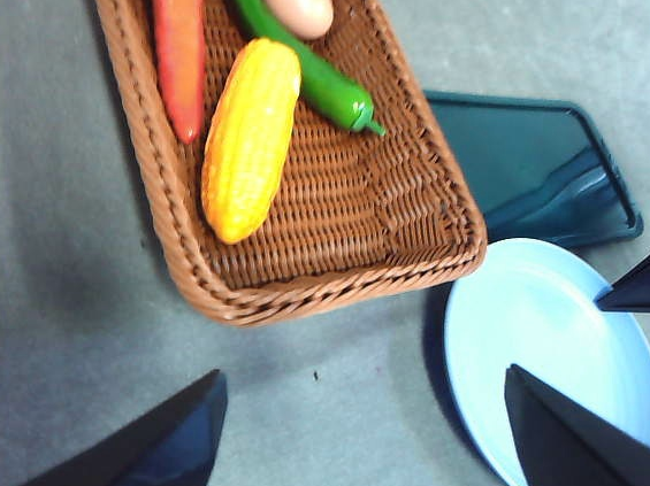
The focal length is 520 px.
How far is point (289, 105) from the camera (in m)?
0.324
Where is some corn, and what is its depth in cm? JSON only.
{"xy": [252, 137], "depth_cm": 30.1}
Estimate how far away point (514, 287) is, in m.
0.417
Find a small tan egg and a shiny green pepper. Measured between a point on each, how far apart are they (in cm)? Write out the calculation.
Small tan egg: at (296, 6), depth: about 38.6 cm
Shiny green pepper: at (312, 72), depth: about 36.9 cm
Gap across the image: about 5.7 cm
Depth gap = 38.6 - 36.9 = 1.7 cm
Distance = sqrt(gap across the image^2 + depth gap^2) = sqrt(5.7^2 + 1.7^2) = 5.9 cm
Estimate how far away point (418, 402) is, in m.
0.338
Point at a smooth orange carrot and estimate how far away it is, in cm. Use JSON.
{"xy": [178, 49], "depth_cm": 31.6}
